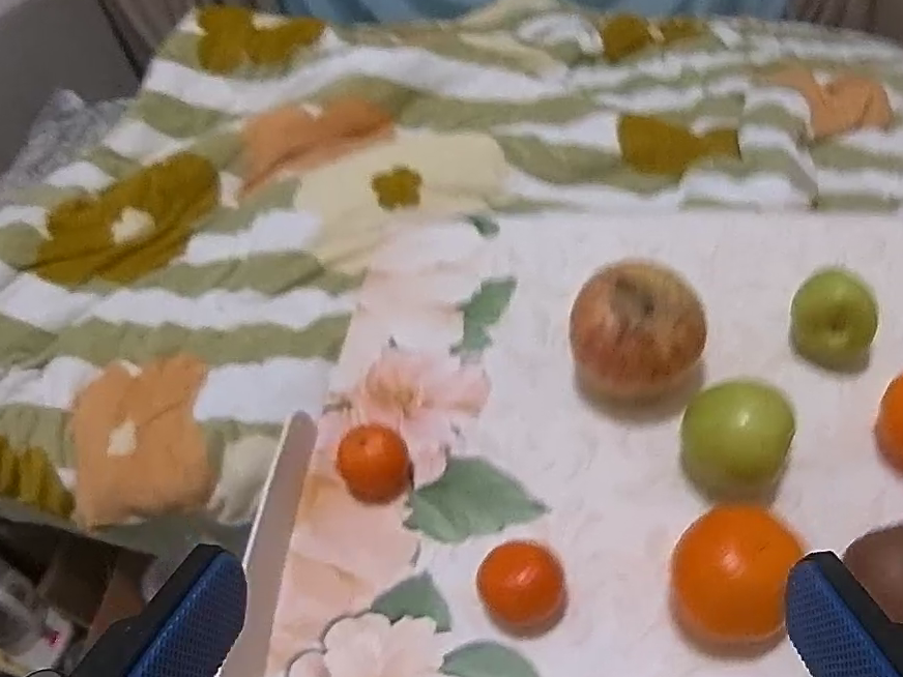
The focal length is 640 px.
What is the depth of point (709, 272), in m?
0.404
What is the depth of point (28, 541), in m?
0.911
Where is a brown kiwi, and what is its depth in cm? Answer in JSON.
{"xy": [901, 575], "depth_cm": 21.7}
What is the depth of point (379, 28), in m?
1.292
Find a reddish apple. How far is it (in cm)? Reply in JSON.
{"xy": [636, 326], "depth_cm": 30.1}
